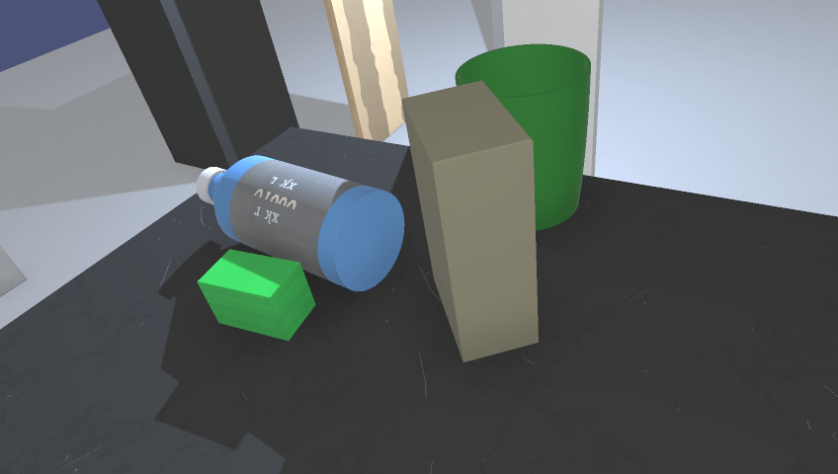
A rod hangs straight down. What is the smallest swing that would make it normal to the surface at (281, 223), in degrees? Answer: 56
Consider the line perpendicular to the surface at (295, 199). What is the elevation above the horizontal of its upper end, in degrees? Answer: 64
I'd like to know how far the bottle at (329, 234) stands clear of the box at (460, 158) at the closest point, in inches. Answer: 1.3
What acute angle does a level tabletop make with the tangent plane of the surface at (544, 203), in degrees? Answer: 86
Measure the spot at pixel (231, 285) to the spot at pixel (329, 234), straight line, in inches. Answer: 2.7
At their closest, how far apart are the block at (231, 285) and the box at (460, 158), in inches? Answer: 3.2
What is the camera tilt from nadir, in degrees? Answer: 53
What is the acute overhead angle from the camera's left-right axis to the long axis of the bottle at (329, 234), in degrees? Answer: 36
